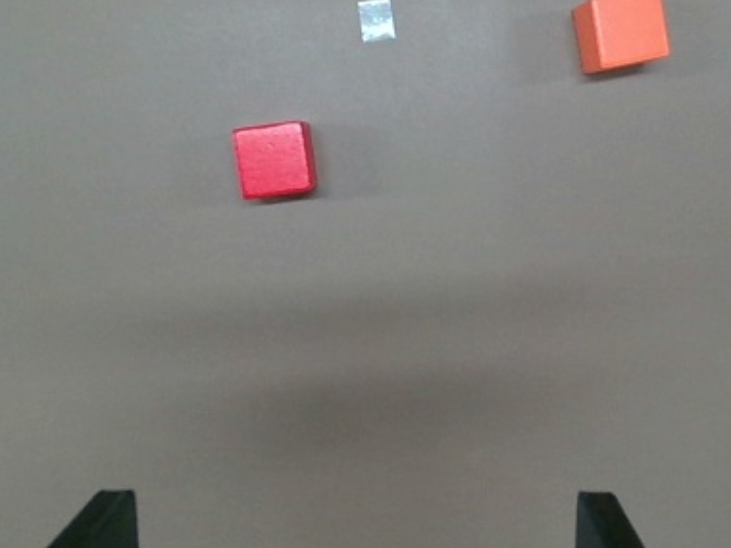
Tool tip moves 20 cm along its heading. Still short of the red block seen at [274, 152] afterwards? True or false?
true
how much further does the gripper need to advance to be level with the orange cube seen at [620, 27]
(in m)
roughly 0.367 m
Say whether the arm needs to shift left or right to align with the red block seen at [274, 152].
left
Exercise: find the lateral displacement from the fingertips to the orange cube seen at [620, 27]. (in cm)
right: 15.8 cm
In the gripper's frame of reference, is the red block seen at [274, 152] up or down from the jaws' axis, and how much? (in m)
up: 0.083 m
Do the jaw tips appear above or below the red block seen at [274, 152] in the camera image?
below
